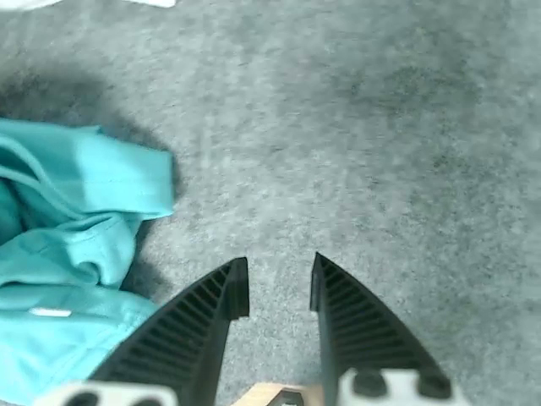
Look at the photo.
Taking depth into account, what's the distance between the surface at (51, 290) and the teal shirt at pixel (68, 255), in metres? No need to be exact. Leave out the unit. 0.02
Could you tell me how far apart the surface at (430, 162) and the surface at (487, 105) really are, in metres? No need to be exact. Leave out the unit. 0.04
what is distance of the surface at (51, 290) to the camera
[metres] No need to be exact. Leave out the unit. 0.18
